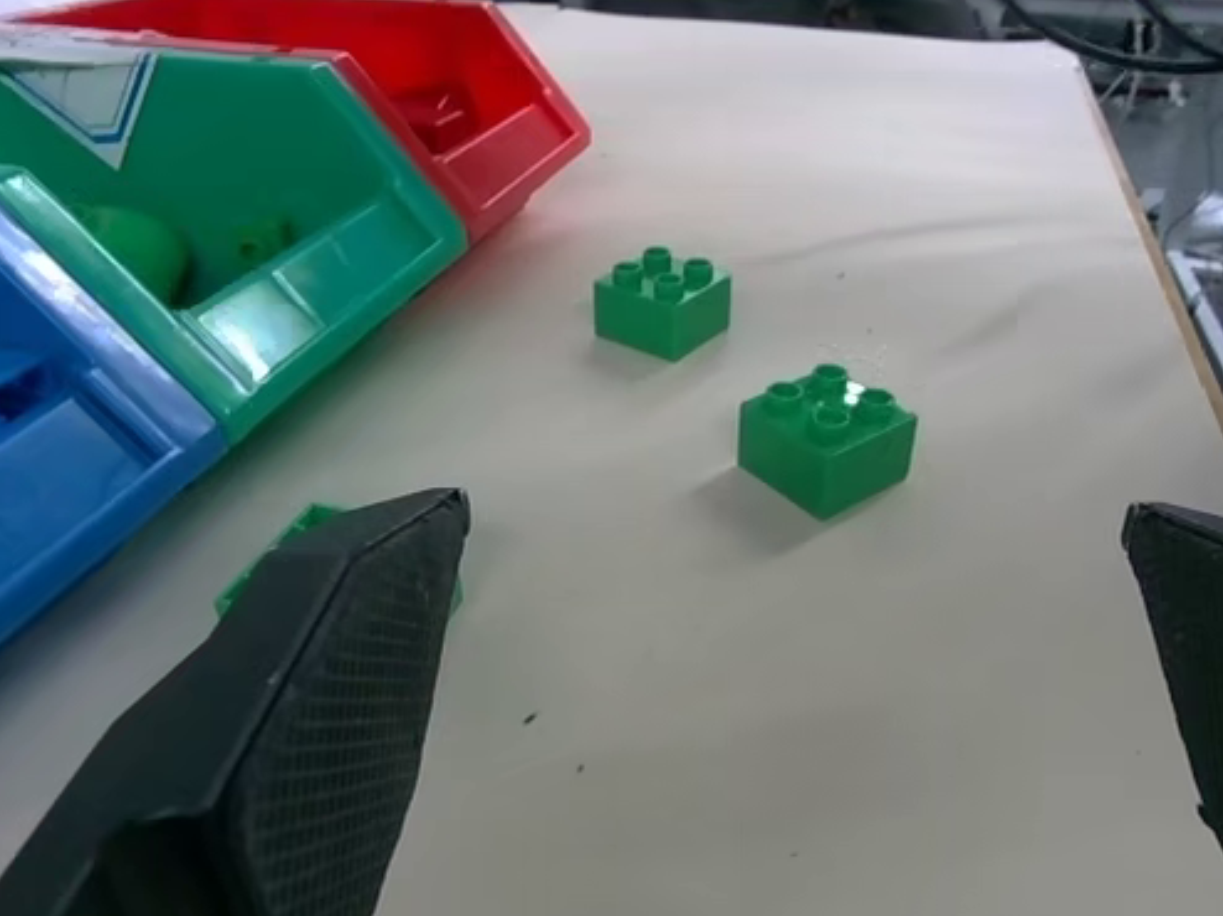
Width-wise, the green block at (823,439) comes in at 4 cm.
Going straight from the red block at (498,147) to the green block at (823,439) covers 19 cm.
Comparing the green block at (823,439) and the red block at (498,147), the more distant object is the red block.
